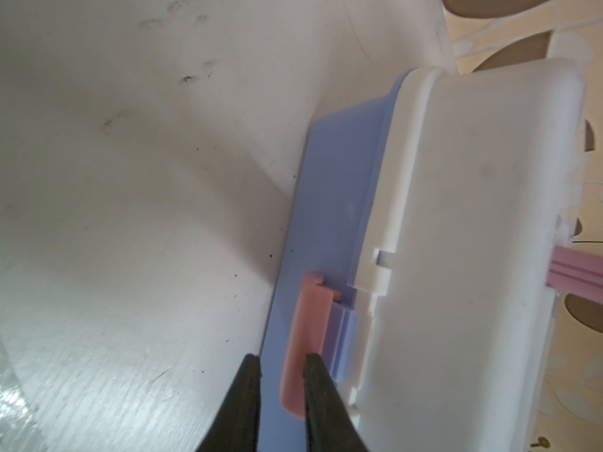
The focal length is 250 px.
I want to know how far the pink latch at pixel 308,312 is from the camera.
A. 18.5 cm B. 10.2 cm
B.

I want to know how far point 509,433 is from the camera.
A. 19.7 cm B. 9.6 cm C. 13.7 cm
B.

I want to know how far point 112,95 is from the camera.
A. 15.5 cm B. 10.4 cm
B.

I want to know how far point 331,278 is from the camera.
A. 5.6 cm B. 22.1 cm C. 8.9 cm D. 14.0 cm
D.

